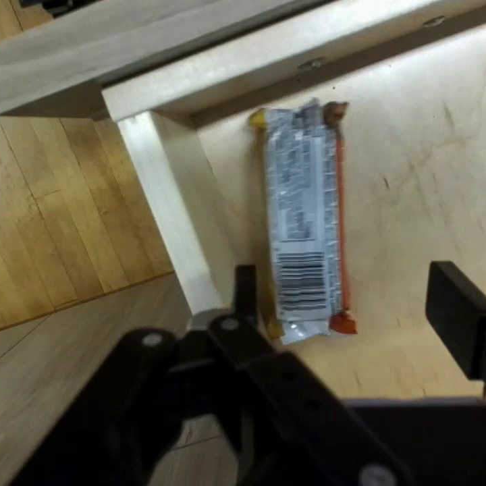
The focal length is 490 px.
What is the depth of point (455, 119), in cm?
25.5
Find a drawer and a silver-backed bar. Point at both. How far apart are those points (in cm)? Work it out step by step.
Drawer: at (480, 181), depth: about 26.1 cm
Silver-backed bar: at (300, 215), depth: about 24.1 cm
Offset across the image: about 9.9 cm
Depth offset = 26.1 - 24.1 = 2.0 cm
Distance = sqrt(offset across the image^2 + depth offset^2) = sqrt(9.9^2 + 2.0^2) = 10.1 cm
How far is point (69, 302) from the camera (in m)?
1.044
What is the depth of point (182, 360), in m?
0.115
